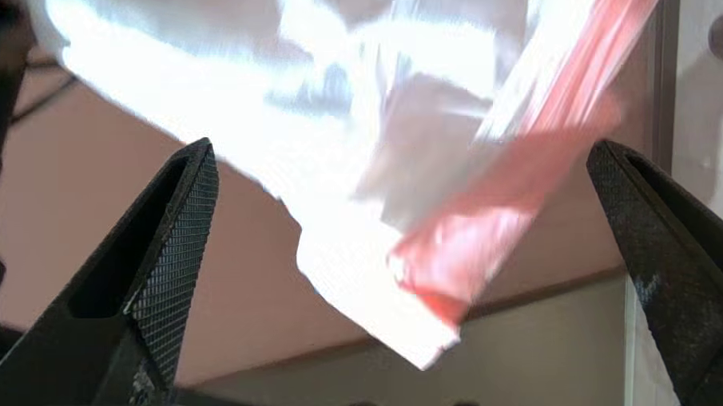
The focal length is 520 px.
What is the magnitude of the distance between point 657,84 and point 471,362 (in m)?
0.522

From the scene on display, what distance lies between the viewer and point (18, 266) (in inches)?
24.70

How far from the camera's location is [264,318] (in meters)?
0.728

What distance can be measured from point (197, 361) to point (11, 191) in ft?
1.049

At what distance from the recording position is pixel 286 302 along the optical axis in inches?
28.66

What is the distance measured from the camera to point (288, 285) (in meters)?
0.720

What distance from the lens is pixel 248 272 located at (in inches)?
27.48

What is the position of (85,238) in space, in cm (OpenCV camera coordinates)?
(-34.0, 4.3, 63.5)

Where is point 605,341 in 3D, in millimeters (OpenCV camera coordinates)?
(443, 252, 956)

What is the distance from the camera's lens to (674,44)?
72.7cm

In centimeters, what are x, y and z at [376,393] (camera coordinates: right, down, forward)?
(2.0, 29.4, 81.9)

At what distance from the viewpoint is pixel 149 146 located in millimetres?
614

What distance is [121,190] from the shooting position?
624mm

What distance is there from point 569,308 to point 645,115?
1.138 ft

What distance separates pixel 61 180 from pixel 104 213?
60mm

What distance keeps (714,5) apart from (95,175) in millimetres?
798

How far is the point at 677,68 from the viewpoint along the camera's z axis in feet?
2.388

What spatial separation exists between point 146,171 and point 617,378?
0.895m
